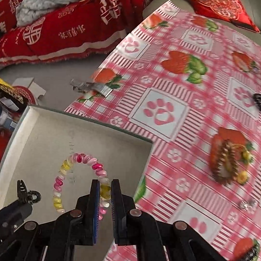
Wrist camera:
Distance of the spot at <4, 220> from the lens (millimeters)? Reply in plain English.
Looking through the camera, the spot at <4, 220> is about 92 millimeters away.
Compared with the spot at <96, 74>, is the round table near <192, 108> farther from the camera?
Nope.
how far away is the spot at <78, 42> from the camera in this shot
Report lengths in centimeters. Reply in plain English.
Seen from the camera, the spot at <78, 42> lies at a depth of 87.3 centimeters.
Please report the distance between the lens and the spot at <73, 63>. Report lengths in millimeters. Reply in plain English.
The camera is separated from the spot at <73, 63> by 1077 millimeters.
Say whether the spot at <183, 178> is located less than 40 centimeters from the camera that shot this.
Yep.
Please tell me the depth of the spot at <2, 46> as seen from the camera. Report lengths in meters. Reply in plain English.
The z-distance from the camera to the spot at <2, 46> is 0.910 meters.
